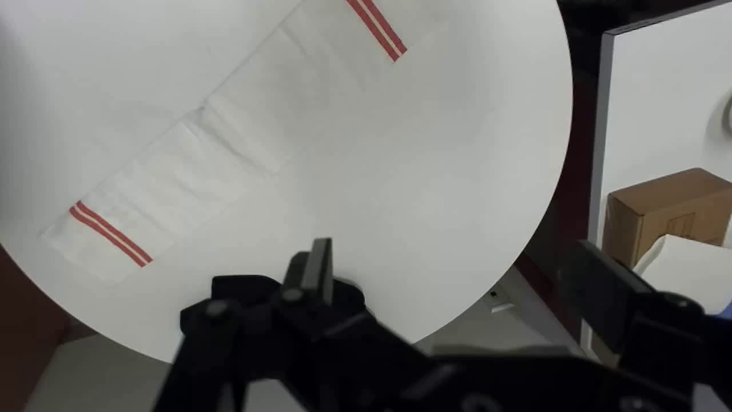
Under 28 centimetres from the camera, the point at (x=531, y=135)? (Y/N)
N.
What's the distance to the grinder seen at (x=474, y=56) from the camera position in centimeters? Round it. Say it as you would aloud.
No grinder visible.
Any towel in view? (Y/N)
Y.
